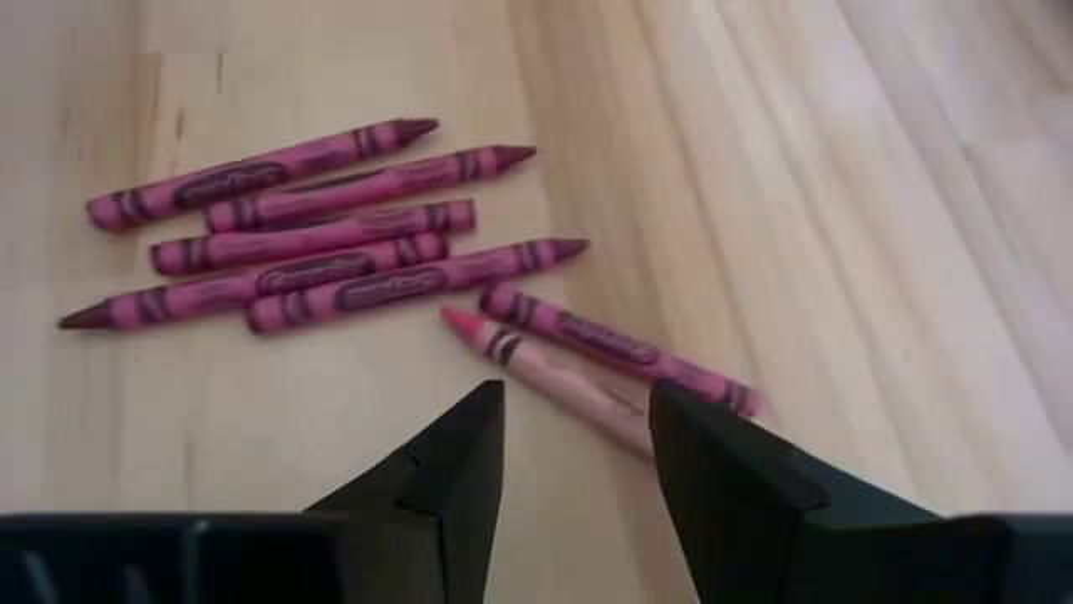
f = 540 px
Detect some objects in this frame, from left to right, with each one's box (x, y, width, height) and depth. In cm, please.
dark pink crayon: [59, 233, 390, 98], 12.6 cm
dark pink crayon: [87, 119, 351, 113], 13.5 cm
dark pink crayon: [151, 200, 325, 75], 13.5 cm
dark pink crayon: [205, 146, 331, 87], 14.7 cm
dark pink crayon: [246, 238, 342, 96], 13.5 cm
light pink crayon: [441, 305, 213, 155], 14.1 cm
dark pink crayon: [479, 284, 282, 132], 14.3 cm

